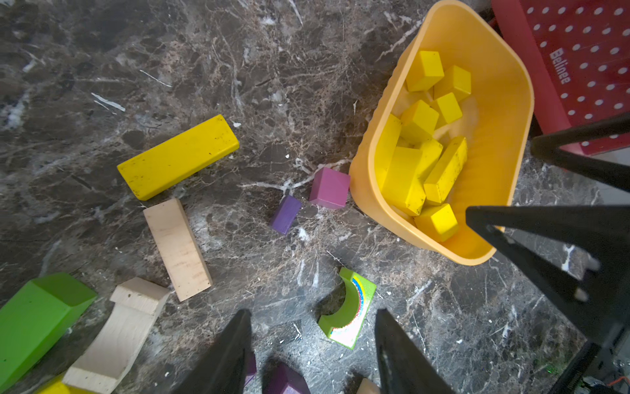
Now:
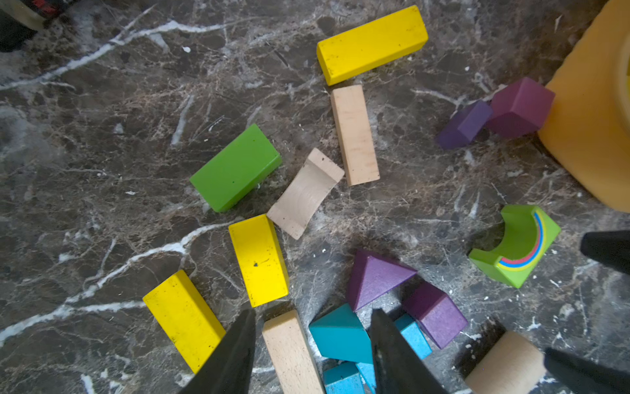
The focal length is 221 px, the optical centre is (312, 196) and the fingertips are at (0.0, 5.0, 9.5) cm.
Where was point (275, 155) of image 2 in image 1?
[65, 309]
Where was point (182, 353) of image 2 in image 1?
out of view
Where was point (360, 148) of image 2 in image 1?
[183, 262]
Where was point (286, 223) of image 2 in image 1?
[91, 381]
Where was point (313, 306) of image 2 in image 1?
out of view
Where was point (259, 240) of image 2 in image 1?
out of view
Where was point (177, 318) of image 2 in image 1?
out of view
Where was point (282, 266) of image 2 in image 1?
out of view
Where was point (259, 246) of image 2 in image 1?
out of view
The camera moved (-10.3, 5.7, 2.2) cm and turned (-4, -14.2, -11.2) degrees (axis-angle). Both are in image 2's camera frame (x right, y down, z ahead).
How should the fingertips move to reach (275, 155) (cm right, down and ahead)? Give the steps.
Match in image 1: (65, 309)
Lens distortion: small
Without the rotation = (65, 309) rotated by (4, 14.2, 11.2) degrees = (155, 236)
Shift in x = 155 − 275 = -120 px
Pixels from centre = 155 − 312 = -157 px
Depth = (focal length × move right − pixels from centre × move ahead) / shift = (221 × (-10.3) − (-157) × 2.2) / (-120) = (-2276.3 − (-345.4)) / (-120) = -1930.9 / (-120) = 16.1 cm
Right of the camera ≈ -2.7 cm
Down from the camera ≈ -2.8 cm
From the fingertips = (right, down, depth) − fingertips = (-2.7, -2.8, 16.1) − (0.0, 5.0, 9.5) = (-2.7, -7.8, 6.6) cm
Between the fingers? no
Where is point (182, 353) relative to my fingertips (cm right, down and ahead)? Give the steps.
Match in image 1: out of view, so can't triangulate
Estimated depth ≈ 16.7 cm
Right of the camera ≈ -9.8 cm
Down from the camera ≈ 11.1 cm
From the fingertips = (right, down, depth) − fingertips = (-9.8, 11.1, 16.7) − (0.0, 5.0, 9.5) = (-9.8, 6.1, 7.2) cm
Between the fingers? no
